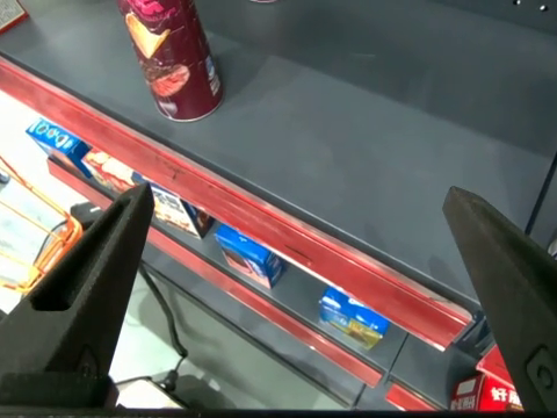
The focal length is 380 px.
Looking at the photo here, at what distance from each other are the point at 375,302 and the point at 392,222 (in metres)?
0.062

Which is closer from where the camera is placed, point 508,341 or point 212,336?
point 508,341

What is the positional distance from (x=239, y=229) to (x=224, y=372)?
98.4 cm

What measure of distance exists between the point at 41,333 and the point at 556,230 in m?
0.321

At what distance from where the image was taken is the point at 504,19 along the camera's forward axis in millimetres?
381

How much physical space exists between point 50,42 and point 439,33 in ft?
1.394

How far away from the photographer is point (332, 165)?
1.047 ft

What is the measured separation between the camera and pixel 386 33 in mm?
390

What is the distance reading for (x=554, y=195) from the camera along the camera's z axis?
0.953ft

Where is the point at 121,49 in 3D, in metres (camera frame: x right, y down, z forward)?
(-0.171, -0.174, 0.415)

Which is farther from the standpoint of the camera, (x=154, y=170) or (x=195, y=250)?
(x=195, y=250)

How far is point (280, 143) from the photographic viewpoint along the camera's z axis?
0.334 metres

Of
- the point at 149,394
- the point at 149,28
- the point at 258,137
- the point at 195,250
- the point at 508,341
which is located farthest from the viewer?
the point at 149,394

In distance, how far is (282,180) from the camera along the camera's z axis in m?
0.316

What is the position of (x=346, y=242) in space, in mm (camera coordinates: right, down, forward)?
(52, 26, 292)

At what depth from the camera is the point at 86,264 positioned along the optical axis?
0.091 m

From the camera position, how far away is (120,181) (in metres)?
0.747

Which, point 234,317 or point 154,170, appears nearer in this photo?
point 154,170

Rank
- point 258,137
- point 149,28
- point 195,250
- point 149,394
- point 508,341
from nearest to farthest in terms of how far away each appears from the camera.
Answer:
1. point 508,341
2. point 149,28
3. point 258,137
4. point 195,250
5. point 149,394

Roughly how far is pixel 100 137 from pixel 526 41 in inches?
16.87

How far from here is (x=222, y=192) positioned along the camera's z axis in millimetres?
323

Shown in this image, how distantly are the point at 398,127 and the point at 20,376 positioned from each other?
0.323 meters

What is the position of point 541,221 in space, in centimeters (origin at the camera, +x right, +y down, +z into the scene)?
(19.3, 0.9, 28.2)
